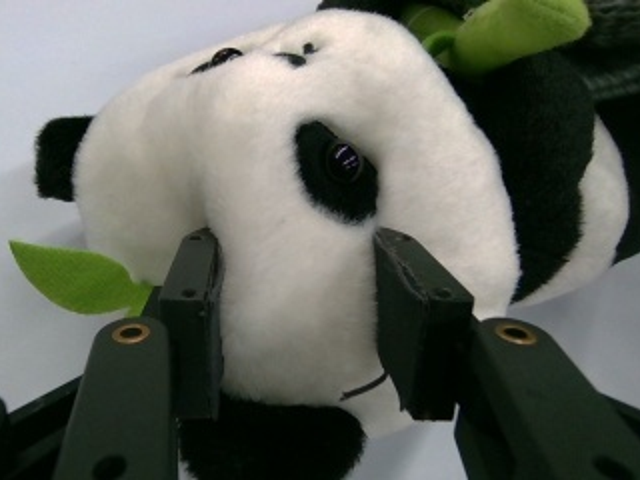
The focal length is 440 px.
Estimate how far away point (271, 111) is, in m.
0.11
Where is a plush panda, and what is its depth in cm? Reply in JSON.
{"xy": [303, 137], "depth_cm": 11.4}
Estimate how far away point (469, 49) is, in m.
0.14
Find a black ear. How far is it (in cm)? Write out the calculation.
Location: (63, 135)
Opposite edges: (48, 196), (66, 118)
Size in pixels = sqrt((66 - 48)^2 + (196 - 118)^2) = 80 px
Real size: about 2.8 cm
Depth = focal length * real size / size in pixels = 440 * 2.8 / 80 = 15.4 cm
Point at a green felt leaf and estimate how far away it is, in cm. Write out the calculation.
Location: (79, 279)
Opposite edges: (74, 310), (83, 250)
Size in pixels = sqrt((83 - 74)^2 + (310 - 250)^2) = 61 px
Real size: about 1.8 cm
Depth = focal length * real size / size in pixels = 440 * 1.8 / 61 = 13.0 cm
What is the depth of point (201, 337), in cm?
7.4
